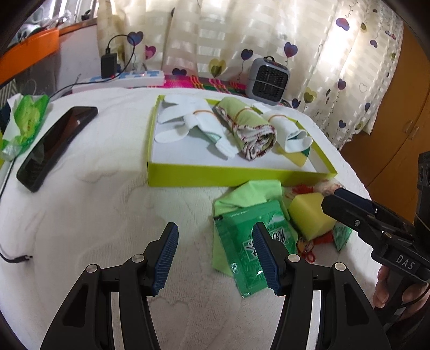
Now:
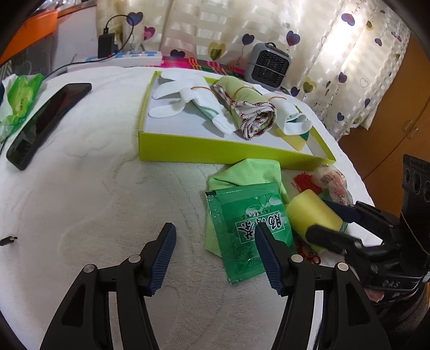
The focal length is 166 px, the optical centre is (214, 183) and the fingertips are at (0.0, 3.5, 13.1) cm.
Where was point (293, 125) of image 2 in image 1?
[294, 143]
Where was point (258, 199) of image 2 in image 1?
[262, 218]
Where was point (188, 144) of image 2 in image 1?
[193, 172]
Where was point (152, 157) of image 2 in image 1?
[161, 183]
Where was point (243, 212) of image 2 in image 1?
[249, 232]
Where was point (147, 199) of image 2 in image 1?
[157, 223]
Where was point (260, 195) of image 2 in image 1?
[263, 214]
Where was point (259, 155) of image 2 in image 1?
[261, 176]
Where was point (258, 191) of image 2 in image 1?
[261, 210]
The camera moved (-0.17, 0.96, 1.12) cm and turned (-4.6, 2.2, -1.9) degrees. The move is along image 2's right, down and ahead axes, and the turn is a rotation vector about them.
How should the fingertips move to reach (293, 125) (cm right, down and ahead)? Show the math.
Same point in image 1: (294, 143)
Lens distortion: too large to triangulate
Estimated depth ≈ 21.6 cm
Right of the camera ≈ 11.8 cm
Down from the camera ≈ -8.5 cm
From the fingertips = (right, down, depth) - fingertips = (11.8, -8.5, 21.6) - (0.0, 3.5, 13.1) = (11.8, -12.0, 8.5) cm
Between the fingers? no
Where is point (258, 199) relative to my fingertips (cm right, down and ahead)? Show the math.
Same point in image 1: (262, 218)
Lens distortion: small
Without the rotation = (262, 218) rotated by (4.6, -2.2, 1.9) degrees = (254, 205)
Parallax in y = 205 - 199 = 6 px, too small to triangulate
Estimated depth ≈ 14.4 cm
Right of the camera = (x - centre x) * depth / focal length = (258 - 214) * 14.4 / 166 = 3.8 cm
Down from the camera = (y - centre y) * depth / focal length = (199 - 183) * 14.4 / 166 = 1.4 cm
From the fingertips = (right, down, depth) - fingertips = (3.8, 1.4, 14.4) - (0.0, 3.5, 13.1) = (3.8, -2.1, 1.3) cm
Between the fingers? no
